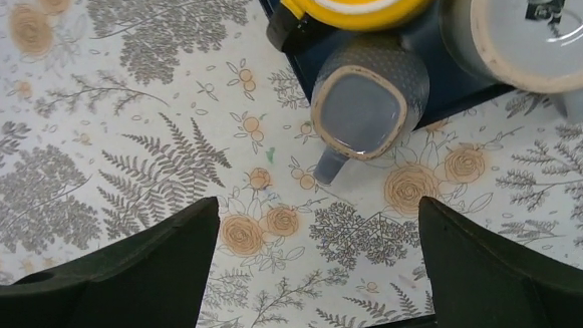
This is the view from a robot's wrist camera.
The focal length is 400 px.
Which side, left or right, should the arm veer to avoid clipping the dark blue tray at (456, 90)? left
If a crop mistakenly cut the part of the dark blue tray at (456, 90) out of the photo, which half was kept, left or right? left
